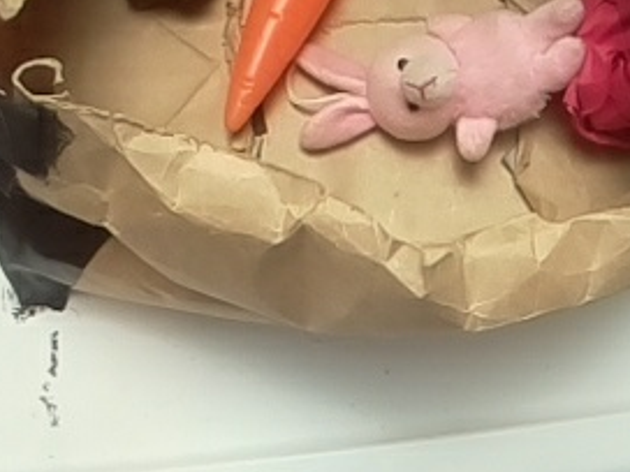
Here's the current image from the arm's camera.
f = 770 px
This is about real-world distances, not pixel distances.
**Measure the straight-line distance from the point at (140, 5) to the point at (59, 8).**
3.2 cm

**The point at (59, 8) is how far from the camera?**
30.4 cm

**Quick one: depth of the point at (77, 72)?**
29.9 cm

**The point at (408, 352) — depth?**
29.1 cm

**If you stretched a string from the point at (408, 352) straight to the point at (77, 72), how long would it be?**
16.6 cm

